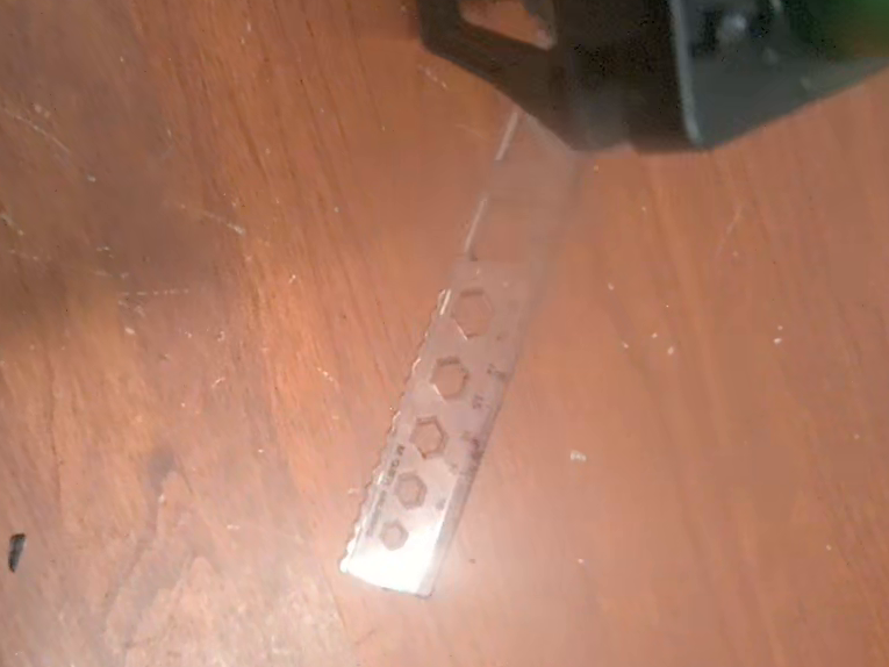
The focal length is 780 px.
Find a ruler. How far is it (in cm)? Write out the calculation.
Position in the image: (485, 310)
Endpoints: (424, 339), (512, 372)
Size in the image = √((512 − 424)² + (372 − 339)²) = 94 px
Actual size ≈ 2.9 cm
Distance from the camera = focal length × actual size ÷ size in the image = 780 × 2.9 ÷ 94 = 24.1 cm
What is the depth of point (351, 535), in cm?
22.3
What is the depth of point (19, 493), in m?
0.196
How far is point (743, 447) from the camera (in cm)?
26.6
